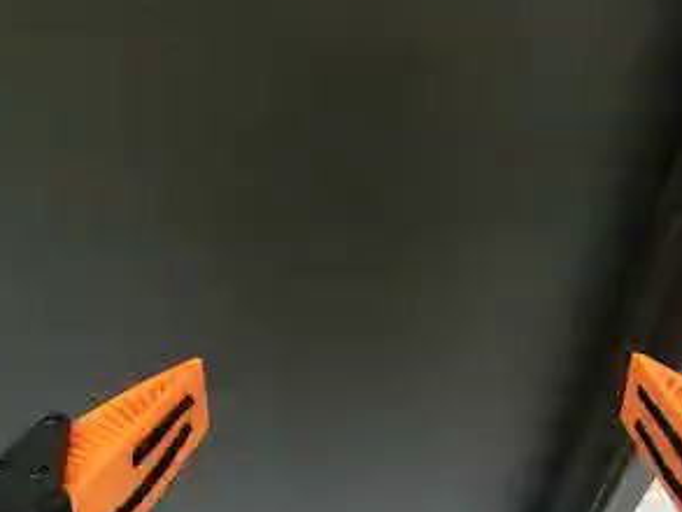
Question: Depth estimate for the spot at 673,245, please.
Answer: 39.0 cm

Question: In this picture, how far from the camera is the spot at 571,252?
Answer: 44.6 cm

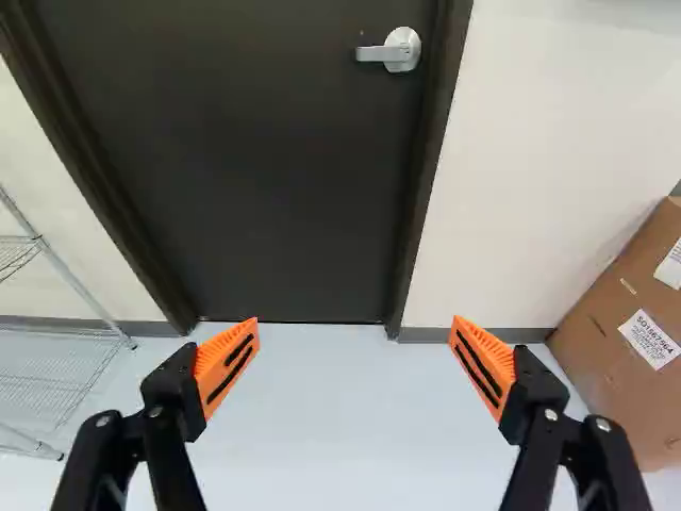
Question: Depth estimate for the spot at 186,399, please.
Answer: 11.0 cm

Question: In this picture, how far from the camera is the spot at 578,176?
Answer: 67.8 cm

